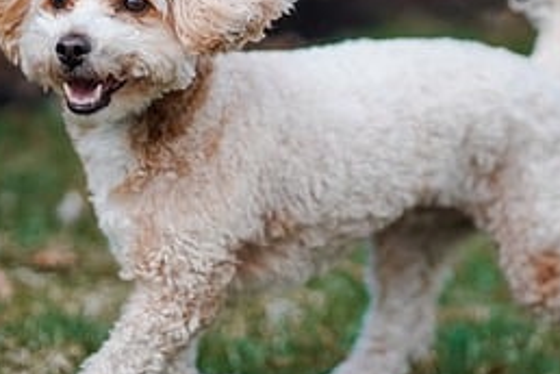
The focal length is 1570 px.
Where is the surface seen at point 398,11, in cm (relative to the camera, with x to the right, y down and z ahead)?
(65, -95, 851)

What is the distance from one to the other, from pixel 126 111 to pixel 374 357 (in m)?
1.07

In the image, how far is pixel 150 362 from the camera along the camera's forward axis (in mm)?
3316

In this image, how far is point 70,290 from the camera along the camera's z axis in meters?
4.73

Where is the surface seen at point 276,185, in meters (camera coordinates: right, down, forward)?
(-0.01, 0.00, 3.43)

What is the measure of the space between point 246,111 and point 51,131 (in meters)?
3.04

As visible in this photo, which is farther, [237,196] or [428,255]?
[428,255]

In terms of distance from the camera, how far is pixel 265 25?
10.5 ft

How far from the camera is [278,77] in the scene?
3507 millimetres

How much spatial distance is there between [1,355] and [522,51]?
12.9ft

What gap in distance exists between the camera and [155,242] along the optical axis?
3.33 m

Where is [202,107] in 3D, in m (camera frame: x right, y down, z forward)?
(-0.16, -0.17, 3.36)

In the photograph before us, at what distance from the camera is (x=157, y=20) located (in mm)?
3144

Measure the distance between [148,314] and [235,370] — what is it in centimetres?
92

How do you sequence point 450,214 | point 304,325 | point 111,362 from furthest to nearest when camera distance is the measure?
1. point 304,325
2. point 450,214
3. point 111,362

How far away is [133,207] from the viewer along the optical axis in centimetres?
335

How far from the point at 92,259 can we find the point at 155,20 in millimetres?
2017

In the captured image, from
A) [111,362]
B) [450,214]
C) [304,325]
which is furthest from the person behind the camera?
[304,325]

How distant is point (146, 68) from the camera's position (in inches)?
121

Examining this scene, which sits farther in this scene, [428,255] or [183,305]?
[428,255]

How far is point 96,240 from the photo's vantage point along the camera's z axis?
523cm

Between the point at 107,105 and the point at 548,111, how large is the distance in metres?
1.11
